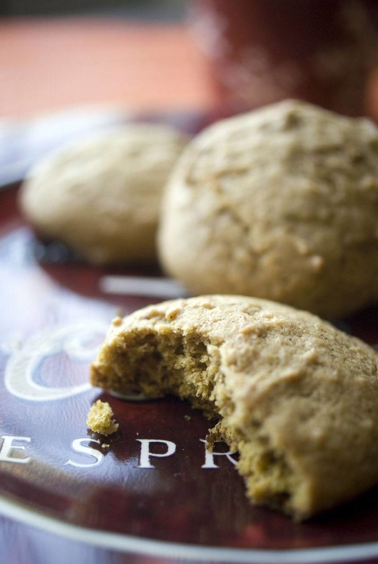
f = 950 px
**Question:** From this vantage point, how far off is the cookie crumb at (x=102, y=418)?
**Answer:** About 22.7 centimeters.

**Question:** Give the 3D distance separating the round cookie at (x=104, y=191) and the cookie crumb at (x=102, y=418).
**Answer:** They're about 10.1 centimeters apart.

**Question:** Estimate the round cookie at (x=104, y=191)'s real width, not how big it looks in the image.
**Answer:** I'd say 5.7 centimeters.

